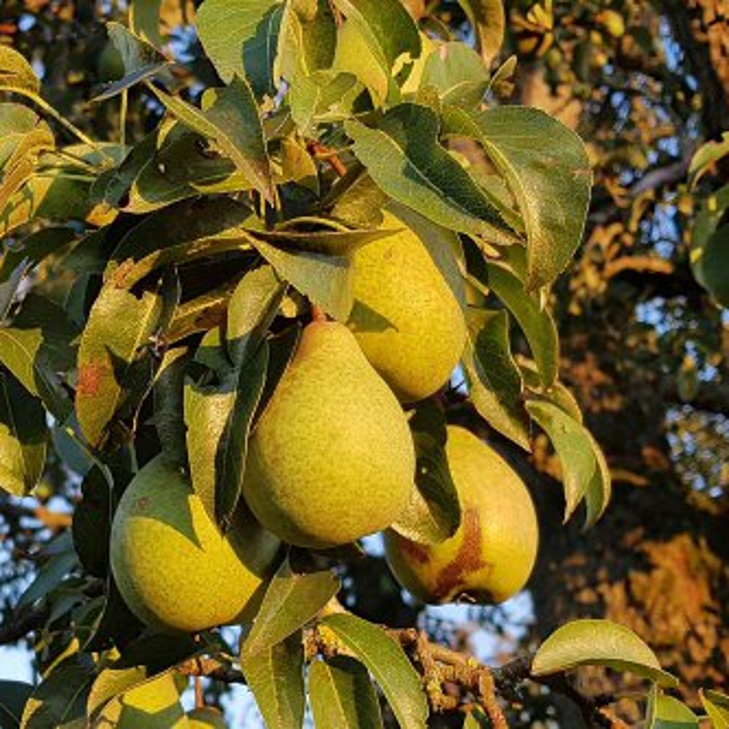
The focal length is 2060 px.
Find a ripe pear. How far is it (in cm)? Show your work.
Location: (329, 447)
Edge pixels: (322, 548), (336, 322)
Size in pixels = sqrt((336 - 322)**2 + (548 - 322)**2) = 226 px
Physical size ~ 8.8 cm
Distance from the camera = focal length * physical size / size in pixels = 2060 * 8.8 / 226 = 80.2 cm
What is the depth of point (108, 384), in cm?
85.8
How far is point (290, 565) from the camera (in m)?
0.857
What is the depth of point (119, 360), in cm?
85.6
